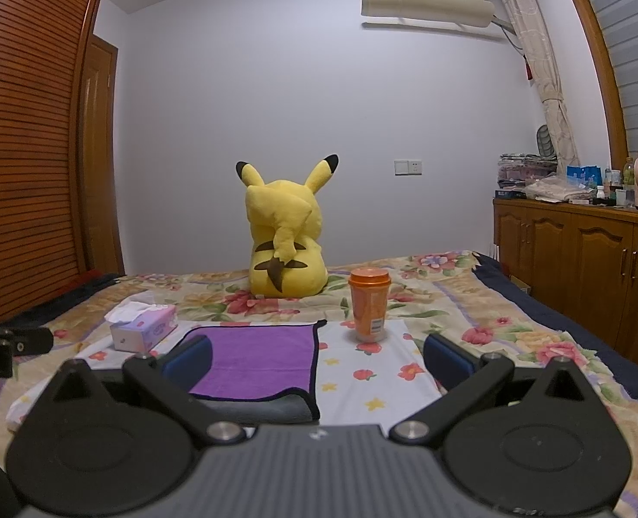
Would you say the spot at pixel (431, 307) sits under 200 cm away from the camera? yes
